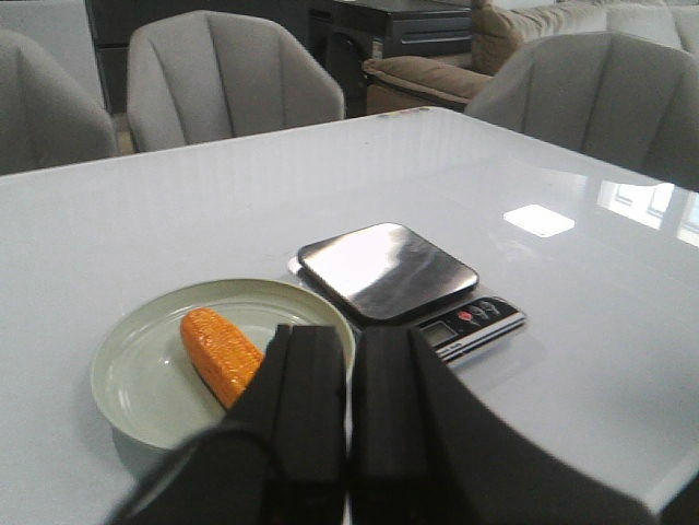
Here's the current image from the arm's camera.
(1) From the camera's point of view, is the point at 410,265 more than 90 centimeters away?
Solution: No.
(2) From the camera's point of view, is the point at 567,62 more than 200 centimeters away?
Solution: No.
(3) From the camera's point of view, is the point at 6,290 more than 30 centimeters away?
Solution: Yes.
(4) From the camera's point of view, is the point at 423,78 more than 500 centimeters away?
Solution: No.
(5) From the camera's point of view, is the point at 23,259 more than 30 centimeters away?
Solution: Yes.
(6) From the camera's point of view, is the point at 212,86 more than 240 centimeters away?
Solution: No.
